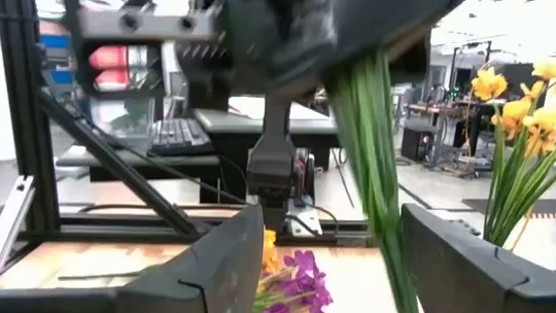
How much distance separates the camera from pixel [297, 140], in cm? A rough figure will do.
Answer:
The camera is 93 centimeters from pixel [297, 140].
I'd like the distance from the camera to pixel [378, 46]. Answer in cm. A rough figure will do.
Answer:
Roughly 11 centimeters from the viewpoint.
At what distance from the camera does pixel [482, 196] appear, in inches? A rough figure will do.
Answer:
It's about 139 inches away.
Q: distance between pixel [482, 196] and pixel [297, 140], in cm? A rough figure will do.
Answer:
Approximately 345 centimeters.
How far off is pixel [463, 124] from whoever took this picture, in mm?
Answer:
Depth: 4731 millimeters.
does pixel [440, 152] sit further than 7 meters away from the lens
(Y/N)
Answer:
N
